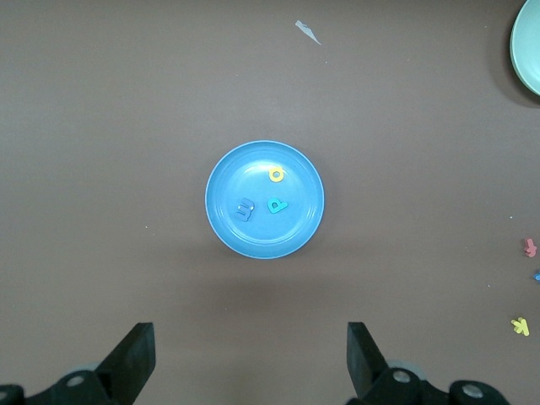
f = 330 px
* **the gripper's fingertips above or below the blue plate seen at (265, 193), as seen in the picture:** below
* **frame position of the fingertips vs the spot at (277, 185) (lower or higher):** lower
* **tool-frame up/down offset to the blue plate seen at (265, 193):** up by 0.05 m
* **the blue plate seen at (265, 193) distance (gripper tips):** 0.40 m
